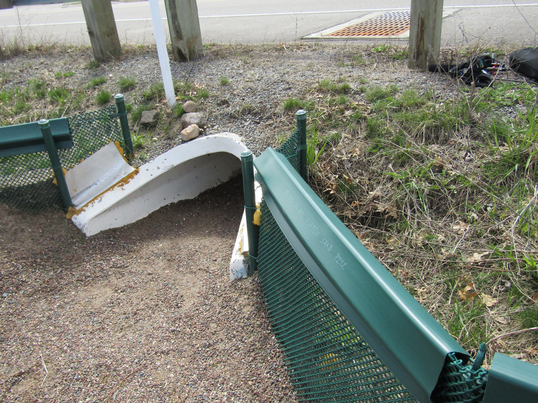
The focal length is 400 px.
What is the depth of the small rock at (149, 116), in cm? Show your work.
Opposite edges: (141, 117), (158, 117)
Real size ≈ 21.4 cm
Apparent size = 158 - 141 = 17 px
Depth = focal length * real size / apparent size = 400 * 21.4 / 17 = 503.5 cm
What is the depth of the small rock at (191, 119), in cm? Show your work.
Opposite edges: (180, 120), (206, 119)
Real size ≈ 30.3 cm
Apparent size = sqrt((206 - 180)^2 + (120 - 119)^2) = 26 px
Depth = focal length * real size / apparent size = 400 * 30.3 / 26 = 466.2 cm
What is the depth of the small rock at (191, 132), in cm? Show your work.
Opposite edges: (181, 138), (199, 128)
Real size ≈ 23.1 cm
Apparent size = sqrt((199 - 181)^2 + (138 - 128)^2) = 21 px
Depth = focal length * real size / apparent size = 400 * 23.1 / 21 = 440.0 cm
